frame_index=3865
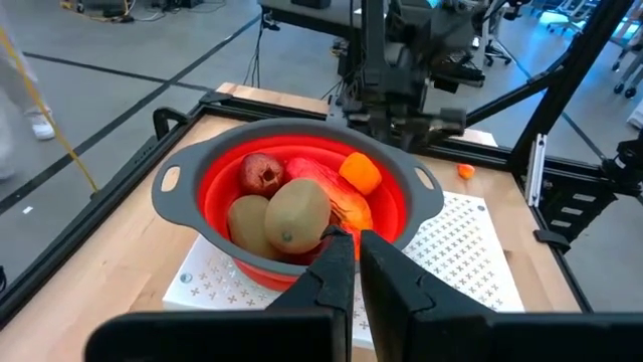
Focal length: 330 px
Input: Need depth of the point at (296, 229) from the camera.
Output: That's 0.23 m.
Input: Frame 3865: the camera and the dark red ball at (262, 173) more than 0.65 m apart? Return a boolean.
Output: false
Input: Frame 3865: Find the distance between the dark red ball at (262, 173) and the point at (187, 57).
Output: approx 3.23 m
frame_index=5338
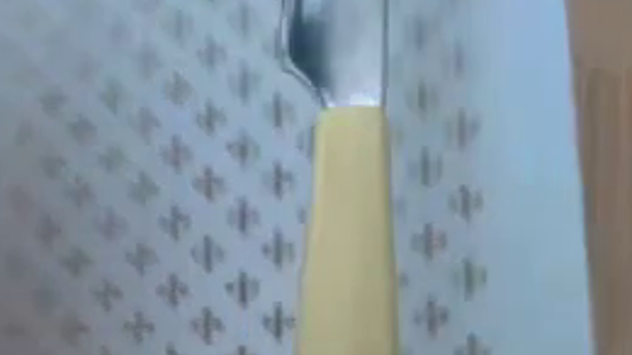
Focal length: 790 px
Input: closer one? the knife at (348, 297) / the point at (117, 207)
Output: The knife at (348, 297), it seems.
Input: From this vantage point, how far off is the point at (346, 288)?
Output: Depth: 0.11 m.
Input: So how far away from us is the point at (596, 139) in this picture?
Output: Close to 0.30 m.
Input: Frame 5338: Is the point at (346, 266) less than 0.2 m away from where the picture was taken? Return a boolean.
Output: true
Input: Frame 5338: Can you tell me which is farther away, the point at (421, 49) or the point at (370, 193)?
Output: The point at (421, 49) is deeper.
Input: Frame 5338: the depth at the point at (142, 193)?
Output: Around 0.18 m.
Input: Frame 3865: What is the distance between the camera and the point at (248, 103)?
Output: About 0.77 m.
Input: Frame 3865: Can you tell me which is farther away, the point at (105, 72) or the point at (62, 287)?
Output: The point at (105, 72), I'd say.
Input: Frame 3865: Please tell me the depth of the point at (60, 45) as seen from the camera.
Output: Somewhere near 2.88 m.
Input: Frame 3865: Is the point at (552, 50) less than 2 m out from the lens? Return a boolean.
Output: false
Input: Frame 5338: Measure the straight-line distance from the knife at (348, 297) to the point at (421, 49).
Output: Best guess: 0.09 m.
